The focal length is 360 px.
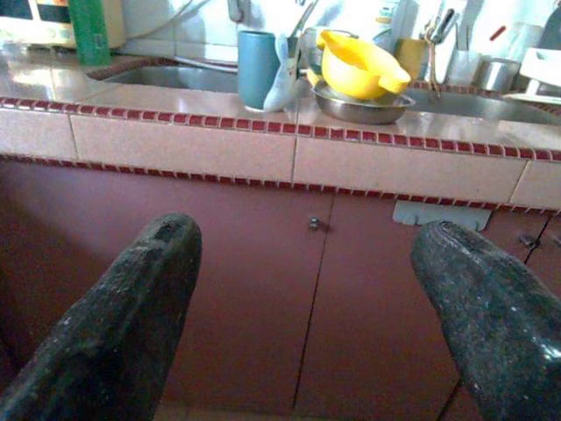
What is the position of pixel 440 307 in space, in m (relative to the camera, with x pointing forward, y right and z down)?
(0.085, 0.038, 0.024)

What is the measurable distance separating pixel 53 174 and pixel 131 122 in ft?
0.663

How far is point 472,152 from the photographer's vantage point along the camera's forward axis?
0.422 metres

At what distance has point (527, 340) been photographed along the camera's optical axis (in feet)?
0.197

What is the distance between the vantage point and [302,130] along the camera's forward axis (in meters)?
0.430

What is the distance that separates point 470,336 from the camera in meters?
0.073

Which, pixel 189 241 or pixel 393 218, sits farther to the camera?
pixel 393 218

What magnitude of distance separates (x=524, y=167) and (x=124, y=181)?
21.34 inches

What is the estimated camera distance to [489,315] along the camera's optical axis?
0.069m

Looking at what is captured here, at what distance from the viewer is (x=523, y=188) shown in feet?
1.440

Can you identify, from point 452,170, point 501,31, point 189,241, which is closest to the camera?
point 189,241

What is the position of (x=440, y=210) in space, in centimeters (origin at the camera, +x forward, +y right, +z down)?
(51.4, 22.8, 0.3)

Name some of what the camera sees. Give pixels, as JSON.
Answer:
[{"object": "yellow bowl", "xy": [359, 66]}]

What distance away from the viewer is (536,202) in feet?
1.469

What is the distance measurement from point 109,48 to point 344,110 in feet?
1.782

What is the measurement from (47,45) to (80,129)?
0.487 metres

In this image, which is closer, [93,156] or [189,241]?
[189,241]

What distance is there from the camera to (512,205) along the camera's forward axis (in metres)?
0.453
